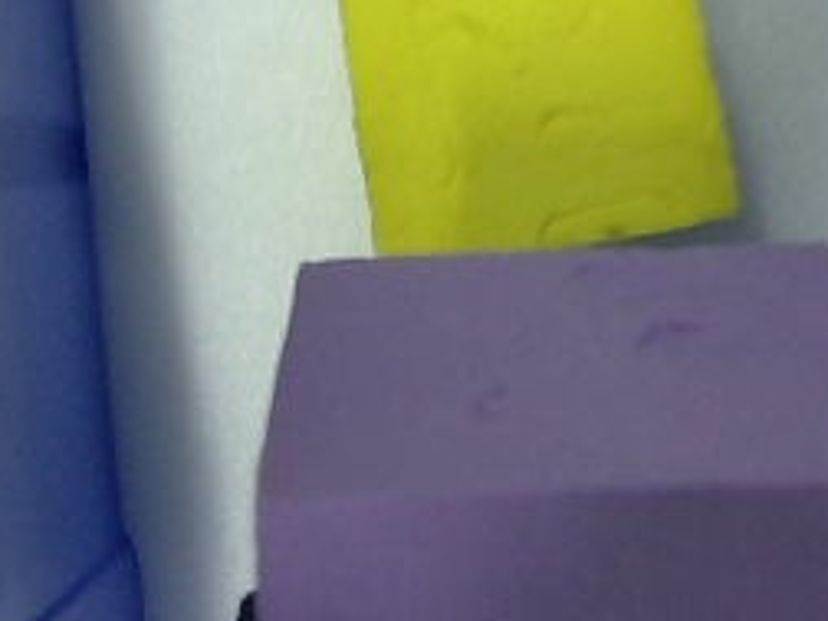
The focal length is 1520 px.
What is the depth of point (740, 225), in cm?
30.1
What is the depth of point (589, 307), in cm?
14.0
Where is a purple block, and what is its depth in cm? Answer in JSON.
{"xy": [639, 583], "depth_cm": 11.3}
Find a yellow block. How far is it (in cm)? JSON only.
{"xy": [530, 90], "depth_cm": 24.3}
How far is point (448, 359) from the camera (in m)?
0.13
